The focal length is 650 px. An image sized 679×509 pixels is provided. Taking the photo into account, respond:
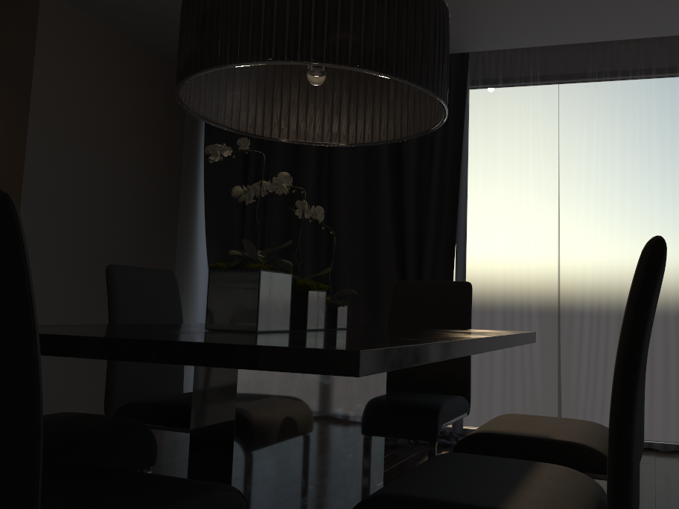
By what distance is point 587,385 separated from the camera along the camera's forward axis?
4.14m

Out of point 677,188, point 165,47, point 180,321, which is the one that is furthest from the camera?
point 165,47

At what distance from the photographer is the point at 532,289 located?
14.0ft

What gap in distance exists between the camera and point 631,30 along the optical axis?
3651 mm

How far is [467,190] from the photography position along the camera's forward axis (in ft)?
14.9

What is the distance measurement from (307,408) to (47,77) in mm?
2798

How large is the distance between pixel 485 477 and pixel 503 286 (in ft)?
10.5

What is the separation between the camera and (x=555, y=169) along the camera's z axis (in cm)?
431

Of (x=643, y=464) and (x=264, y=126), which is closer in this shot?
(x=264, y=126)

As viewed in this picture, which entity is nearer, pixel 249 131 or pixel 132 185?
pixel 249 131

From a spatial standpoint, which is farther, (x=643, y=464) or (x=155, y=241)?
(x=155, y=241)

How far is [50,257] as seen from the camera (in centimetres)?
376

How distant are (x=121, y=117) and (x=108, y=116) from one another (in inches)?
4.6

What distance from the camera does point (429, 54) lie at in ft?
5.72

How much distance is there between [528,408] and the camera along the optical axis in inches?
167

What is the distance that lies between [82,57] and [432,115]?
108 inches

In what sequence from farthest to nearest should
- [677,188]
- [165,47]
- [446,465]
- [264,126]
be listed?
[165,47] → [677,188] → [264,126] → [446,465]

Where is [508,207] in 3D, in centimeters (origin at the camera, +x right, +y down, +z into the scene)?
(117, -32, 442)

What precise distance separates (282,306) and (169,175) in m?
3.28

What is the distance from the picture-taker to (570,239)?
4.25m

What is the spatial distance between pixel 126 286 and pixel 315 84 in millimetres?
1217

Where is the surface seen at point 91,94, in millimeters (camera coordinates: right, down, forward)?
(-1454, -947, 4025)

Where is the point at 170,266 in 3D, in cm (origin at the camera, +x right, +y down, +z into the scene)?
(-117, 8, 474)
